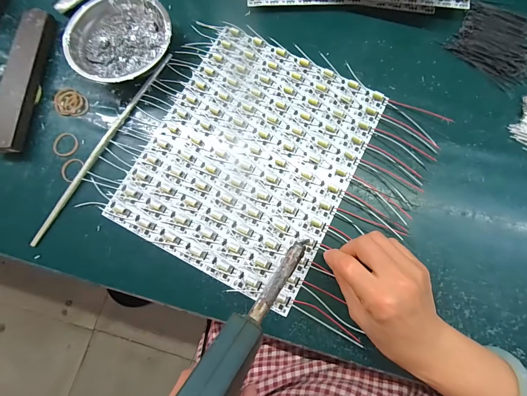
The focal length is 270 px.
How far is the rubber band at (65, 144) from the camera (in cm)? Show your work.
Edges: (52, 145), (79, 144)
True size: about 3.3 cm
Size in the image = sqrt((79 - 52)^2 + (145 - 144)^2) = 27 px
Distance = focal length * true size / size in the image = 270 * 3.3 / 27 = 33.0 cm
